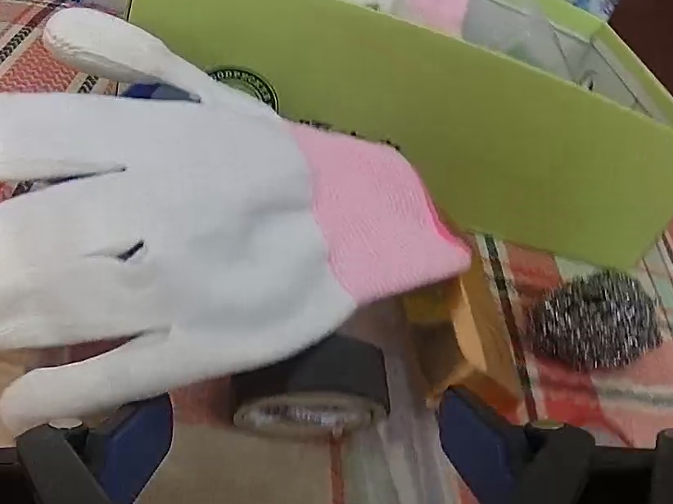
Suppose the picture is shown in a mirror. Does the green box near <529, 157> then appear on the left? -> yes
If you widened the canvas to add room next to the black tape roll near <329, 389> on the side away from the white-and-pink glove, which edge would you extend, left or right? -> right
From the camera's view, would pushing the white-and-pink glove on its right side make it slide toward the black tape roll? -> no
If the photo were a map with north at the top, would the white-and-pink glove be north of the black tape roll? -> yes
